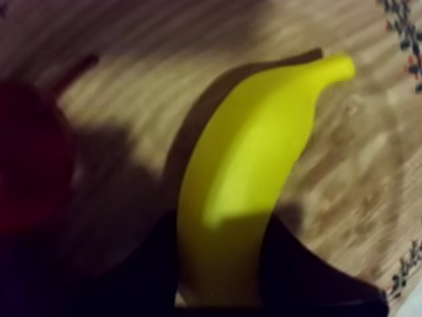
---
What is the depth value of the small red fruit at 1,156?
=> 7.8 cm
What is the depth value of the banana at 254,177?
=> 10.2 cm
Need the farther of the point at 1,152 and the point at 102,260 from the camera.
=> the point at 102,260
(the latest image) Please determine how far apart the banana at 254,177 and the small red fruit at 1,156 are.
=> 7.7 cm
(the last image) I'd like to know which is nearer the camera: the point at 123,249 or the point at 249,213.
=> the point at 249,213
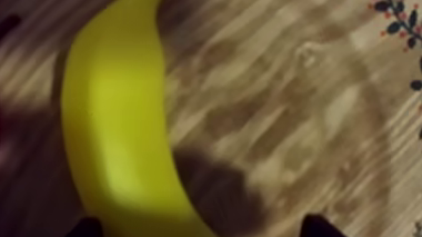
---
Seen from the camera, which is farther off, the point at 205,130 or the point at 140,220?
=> the point at 205,130
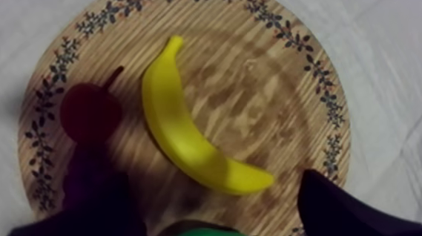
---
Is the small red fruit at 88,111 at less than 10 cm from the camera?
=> no
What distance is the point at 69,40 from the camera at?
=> 22.5 cm
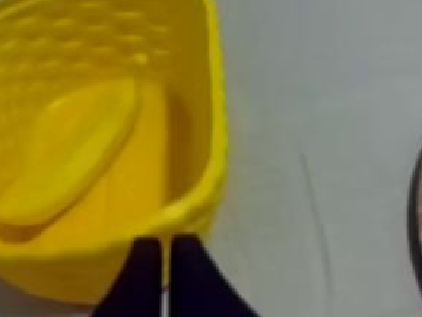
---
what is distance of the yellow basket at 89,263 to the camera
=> 30.2 cm
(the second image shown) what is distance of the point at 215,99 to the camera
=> 16.8 cm
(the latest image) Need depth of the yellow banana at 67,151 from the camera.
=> 44.2 cm
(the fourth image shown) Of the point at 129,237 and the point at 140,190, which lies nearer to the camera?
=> the point at 129,237
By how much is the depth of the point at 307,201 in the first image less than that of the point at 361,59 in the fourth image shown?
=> 35.1 cm
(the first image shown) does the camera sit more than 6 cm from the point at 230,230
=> yes
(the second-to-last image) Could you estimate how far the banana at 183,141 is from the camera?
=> 22.1 cm
